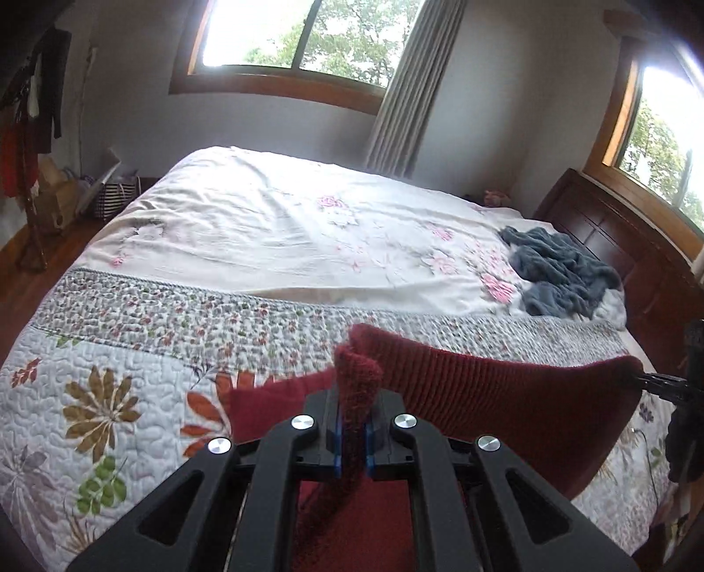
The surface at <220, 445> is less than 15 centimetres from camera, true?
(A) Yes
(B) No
(A)
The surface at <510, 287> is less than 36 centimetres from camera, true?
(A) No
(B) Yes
(A)
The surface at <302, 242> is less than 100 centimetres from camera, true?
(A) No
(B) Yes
(B)
